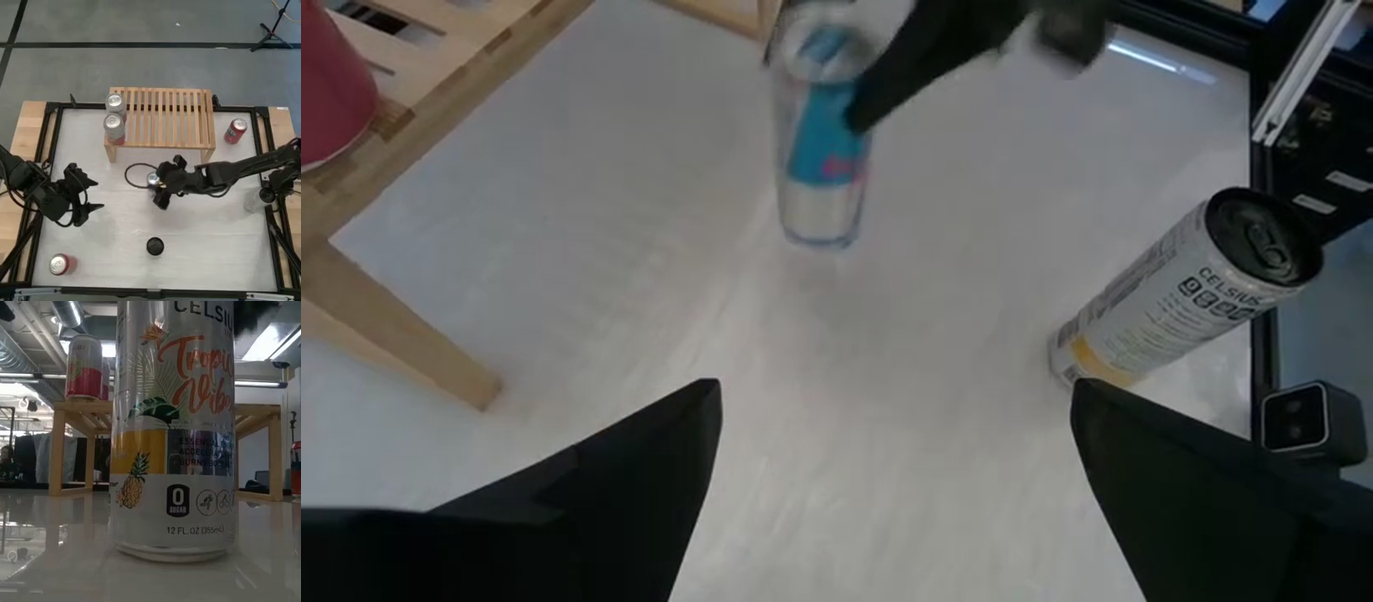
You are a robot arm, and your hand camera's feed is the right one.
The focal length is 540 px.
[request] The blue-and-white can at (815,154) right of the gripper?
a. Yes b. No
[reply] b.
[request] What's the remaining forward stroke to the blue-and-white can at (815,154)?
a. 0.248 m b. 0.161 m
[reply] b.
